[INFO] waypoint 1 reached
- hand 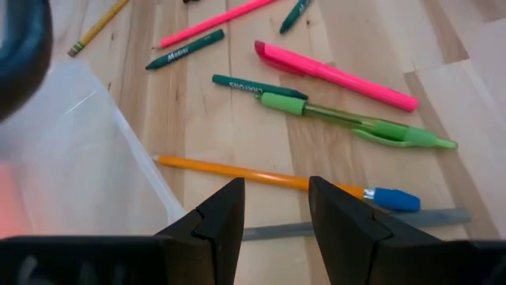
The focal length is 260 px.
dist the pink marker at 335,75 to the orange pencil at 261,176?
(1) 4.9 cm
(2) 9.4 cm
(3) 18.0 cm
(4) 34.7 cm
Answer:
(2)
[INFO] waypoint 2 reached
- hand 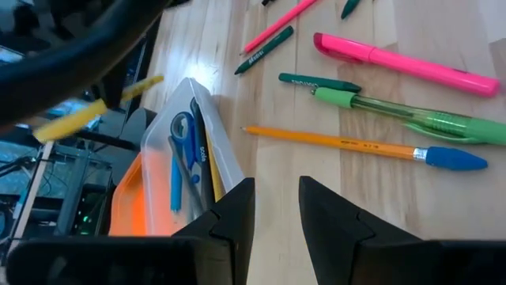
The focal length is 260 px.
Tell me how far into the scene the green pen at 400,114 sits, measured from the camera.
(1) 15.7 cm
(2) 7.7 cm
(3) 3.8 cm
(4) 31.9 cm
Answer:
(1)
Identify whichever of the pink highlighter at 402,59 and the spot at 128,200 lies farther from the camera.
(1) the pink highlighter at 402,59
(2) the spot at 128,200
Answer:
(2)
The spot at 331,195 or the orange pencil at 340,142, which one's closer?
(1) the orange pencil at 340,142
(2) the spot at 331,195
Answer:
(2)
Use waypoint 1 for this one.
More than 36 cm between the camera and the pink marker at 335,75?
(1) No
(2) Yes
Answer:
(1)
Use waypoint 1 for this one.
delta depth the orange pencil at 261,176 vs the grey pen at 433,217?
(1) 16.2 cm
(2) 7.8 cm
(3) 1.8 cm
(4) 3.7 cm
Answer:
(4)
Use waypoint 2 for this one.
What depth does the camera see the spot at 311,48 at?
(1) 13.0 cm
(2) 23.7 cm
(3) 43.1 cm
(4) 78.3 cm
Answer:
(2)
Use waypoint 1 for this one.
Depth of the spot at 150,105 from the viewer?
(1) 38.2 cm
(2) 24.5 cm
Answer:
(2)
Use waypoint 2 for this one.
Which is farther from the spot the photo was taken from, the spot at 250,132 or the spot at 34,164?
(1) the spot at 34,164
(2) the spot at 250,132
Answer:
(1)
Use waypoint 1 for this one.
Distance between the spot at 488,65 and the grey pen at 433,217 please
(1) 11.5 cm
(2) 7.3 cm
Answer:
(1)
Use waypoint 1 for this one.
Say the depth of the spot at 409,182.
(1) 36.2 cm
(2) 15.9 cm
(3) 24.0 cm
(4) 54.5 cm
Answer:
(2)
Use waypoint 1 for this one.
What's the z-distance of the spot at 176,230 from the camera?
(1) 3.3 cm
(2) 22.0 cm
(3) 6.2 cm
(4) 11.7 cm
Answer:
(3)
